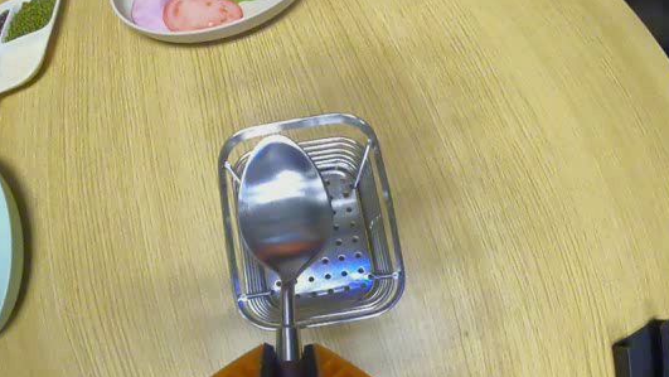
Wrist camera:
| estimated 3D distance, the broad wooden table at (505, 129) to the spot at pixel (14, 307) | 45.0cm. |
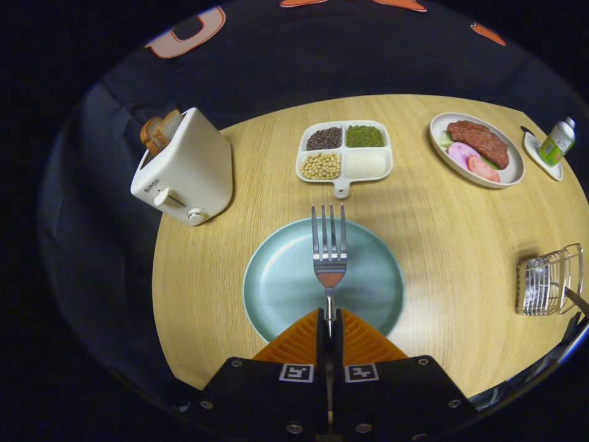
| estimated 3D distance, the white toaster at (187, 172) to the round pale wooden worktop at (442, 245) | 38.7cm. |
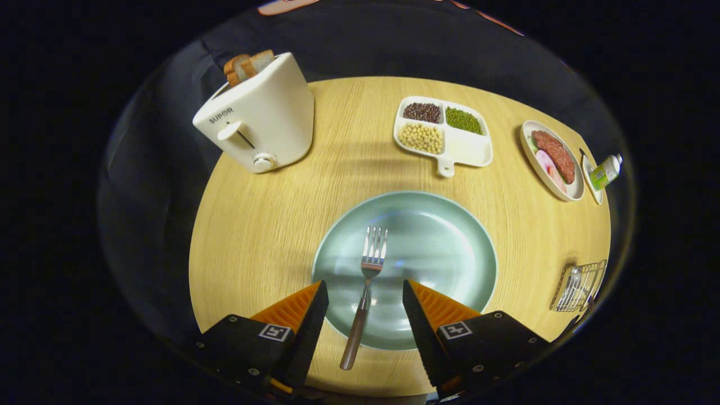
| estimated 3D distance, the divided tray at (467, 149) to the wooden table at (253, 225) | 36.6cm. |
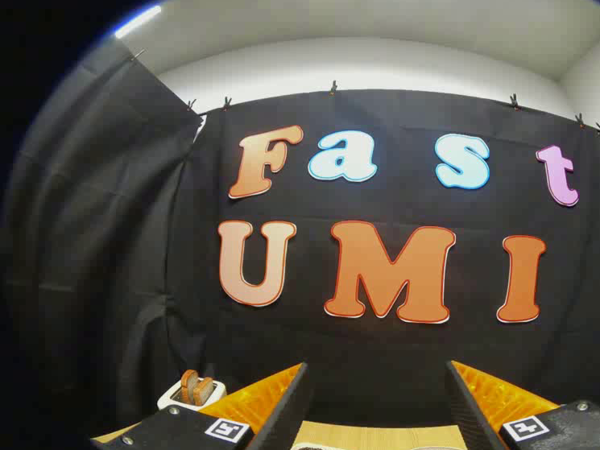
| estimated 3D distance, the white toaster at (192, 392) to the spot at pixel (556, 171) | 132.6cm. |
